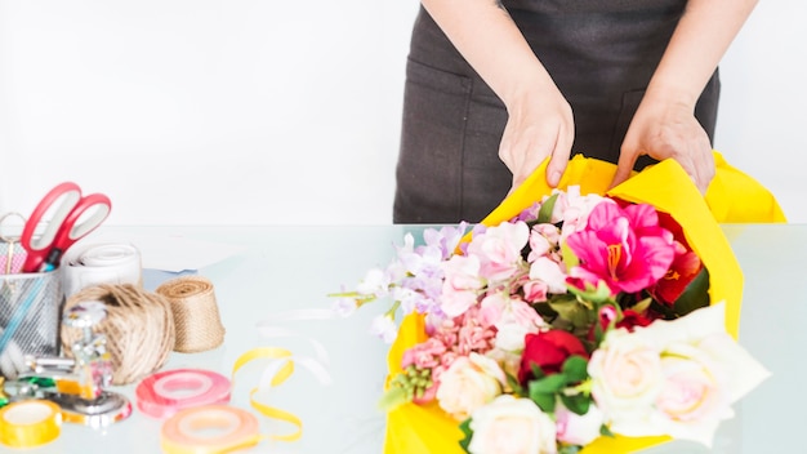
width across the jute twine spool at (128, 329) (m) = 0.10
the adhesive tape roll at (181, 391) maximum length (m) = 0.09
